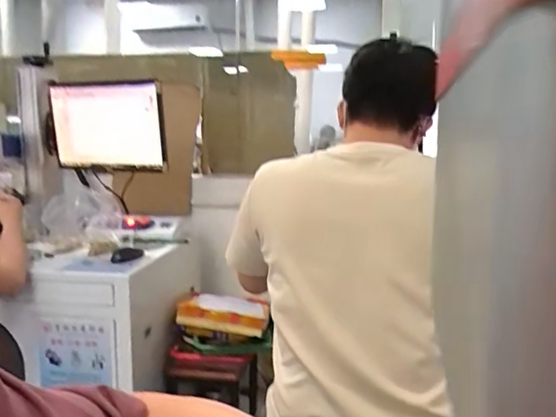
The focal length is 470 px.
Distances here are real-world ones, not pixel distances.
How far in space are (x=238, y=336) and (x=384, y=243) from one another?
804 mm

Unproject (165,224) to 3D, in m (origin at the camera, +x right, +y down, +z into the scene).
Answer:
(-0.386, 0.056, 1.619)

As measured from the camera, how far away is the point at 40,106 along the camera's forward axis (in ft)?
5.179

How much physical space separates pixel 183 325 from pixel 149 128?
0.606 metres

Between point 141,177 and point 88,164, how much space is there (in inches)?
20.06

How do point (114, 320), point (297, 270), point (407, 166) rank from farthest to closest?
point (114, 320) > point (297, 270) > point (407, 166)

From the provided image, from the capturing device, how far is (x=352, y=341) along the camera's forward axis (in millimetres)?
762

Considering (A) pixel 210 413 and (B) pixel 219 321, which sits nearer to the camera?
(A) pixel 210 413

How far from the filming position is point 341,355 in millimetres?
768

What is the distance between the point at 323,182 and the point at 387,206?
5.34 inches

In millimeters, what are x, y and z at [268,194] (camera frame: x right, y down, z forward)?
(-18, -27, 888)

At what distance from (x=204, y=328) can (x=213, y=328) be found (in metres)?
0.028

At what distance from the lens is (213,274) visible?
162.8cm

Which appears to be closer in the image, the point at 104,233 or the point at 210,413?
the point at 210,413

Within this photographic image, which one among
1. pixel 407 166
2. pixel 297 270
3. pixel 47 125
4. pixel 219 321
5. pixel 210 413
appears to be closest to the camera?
pixel 210 413

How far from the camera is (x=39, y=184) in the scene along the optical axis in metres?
1.603

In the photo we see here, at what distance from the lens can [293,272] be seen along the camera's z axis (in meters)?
0.802

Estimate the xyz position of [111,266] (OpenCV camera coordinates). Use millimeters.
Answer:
(-445, 155, 1266)

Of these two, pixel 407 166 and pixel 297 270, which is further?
pixel 297 270

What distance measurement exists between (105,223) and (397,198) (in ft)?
3.701

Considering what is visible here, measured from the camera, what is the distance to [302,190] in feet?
2.758

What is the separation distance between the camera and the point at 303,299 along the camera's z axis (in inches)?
31.29

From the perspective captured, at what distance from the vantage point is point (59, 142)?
63.04 inches
